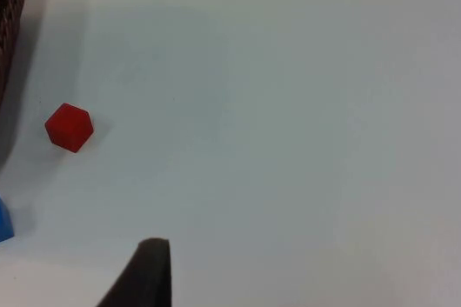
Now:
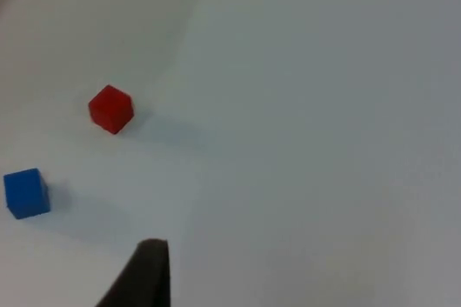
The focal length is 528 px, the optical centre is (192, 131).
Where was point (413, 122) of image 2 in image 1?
[370, 104]
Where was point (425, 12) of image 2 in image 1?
[368, 2]
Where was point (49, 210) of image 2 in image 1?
[13, 234]
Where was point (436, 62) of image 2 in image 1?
[384, 46]
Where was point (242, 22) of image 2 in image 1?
[192, 31]
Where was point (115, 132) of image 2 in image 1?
[75, 150]
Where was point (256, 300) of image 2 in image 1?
[234, 296]
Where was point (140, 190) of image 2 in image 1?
[106, 202]
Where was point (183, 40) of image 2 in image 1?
[137, 55]
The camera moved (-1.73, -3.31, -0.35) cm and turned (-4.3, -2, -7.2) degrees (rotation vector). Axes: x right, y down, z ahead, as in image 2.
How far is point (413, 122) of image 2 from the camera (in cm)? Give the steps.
Match in image 1: (370, 104)
Lens distortion: small
With the camera's turn undone = (370, 104) rotated by (4.3, 2, 7.2) degrees = (396, 88)
Parallax in y = 88 - 122 = -34 px
Pixels from centre = 88 - 131 = -43 px
Depth = (focal length * move down - pixels from centre * move ahead) / parallax = (528 * (-3.31) - (-43) * (-0.35)) / (-34) = (-1747.68 - 15.05) / (-34) = -1762.73 / (-34) = 51.8 cm
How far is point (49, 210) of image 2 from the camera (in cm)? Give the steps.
Match in image 1: (13, 234)
Lens distortion: small
With the camera's turn undone = (13, 234) rotated by (4.3, 2, 7.2) degrees = (26, 171)
Parallax in y = 171 - 210 = -39 px
Pixels from centre = 171 - 131 = 40 px
Depth = (focal length * move down - pixels from centre * move ahead) / parallax = (528 * (-3.31) - 40 * (-0.35)) / (-39) = (-1747.68 - (-14)) / (-39) = -1733.68 / (-39) = 44.5 cm
